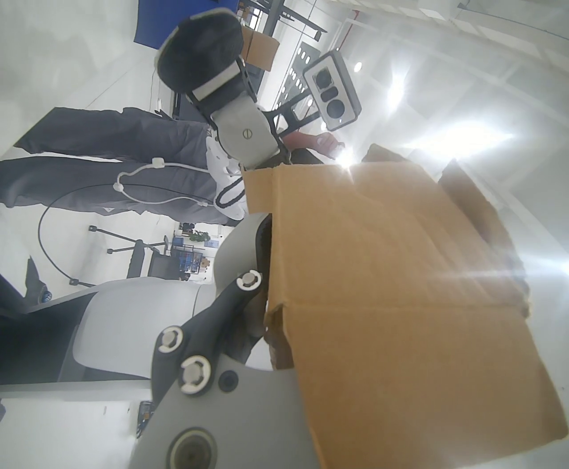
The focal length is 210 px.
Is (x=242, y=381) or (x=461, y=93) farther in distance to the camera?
(x=461, y=93)

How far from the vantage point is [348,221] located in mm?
88

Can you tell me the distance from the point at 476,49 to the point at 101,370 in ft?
21.651

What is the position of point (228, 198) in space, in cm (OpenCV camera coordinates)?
(-7.3, -5.5, 32.7)

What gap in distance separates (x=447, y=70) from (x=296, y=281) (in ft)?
20.862

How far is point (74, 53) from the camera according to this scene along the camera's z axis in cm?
22.9

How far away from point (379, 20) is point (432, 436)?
782.9cm

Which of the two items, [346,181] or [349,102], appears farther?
[349,102]

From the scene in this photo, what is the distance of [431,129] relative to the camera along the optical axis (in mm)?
4463

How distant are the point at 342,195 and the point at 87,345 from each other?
0.478 m

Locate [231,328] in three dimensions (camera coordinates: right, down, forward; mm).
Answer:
(-16, 33, 74)

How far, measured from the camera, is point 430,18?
13.285 feet

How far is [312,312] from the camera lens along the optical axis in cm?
6.2

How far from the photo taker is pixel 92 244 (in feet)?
5.811

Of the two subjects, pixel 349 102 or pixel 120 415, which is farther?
pixel 120 415

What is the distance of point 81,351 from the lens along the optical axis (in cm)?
33.6

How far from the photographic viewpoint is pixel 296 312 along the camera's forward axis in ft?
0.203

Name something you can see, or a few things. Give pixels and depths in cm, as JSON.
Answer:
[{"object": "carton", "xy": [400, 289], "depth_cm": 6.6}]
